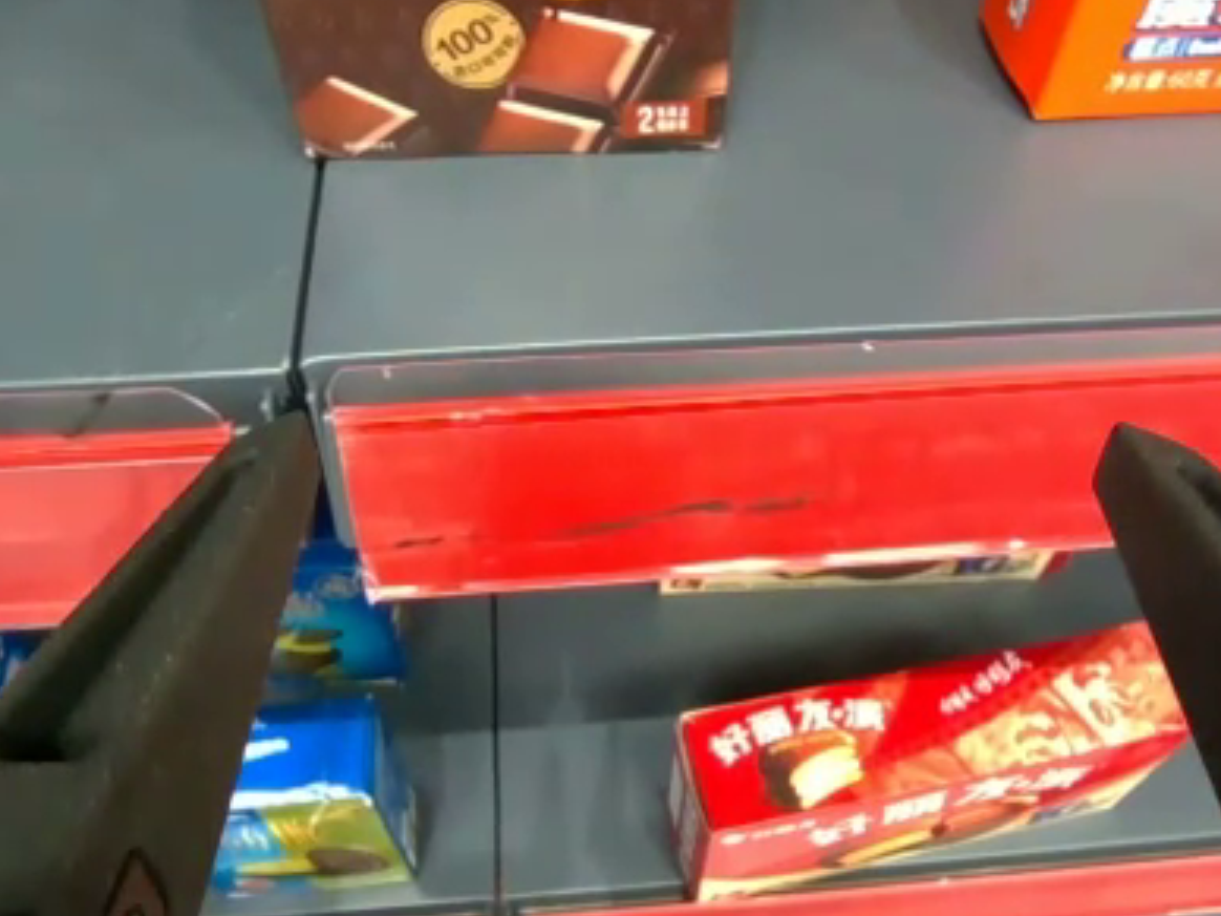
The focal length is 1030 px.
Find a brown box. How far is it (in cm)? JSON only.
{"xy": [479, 33], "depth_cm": 20.0}
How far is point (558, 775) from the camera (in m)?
0.551
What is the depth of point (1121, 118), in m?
0.231
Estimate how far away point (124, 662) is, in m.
0.084
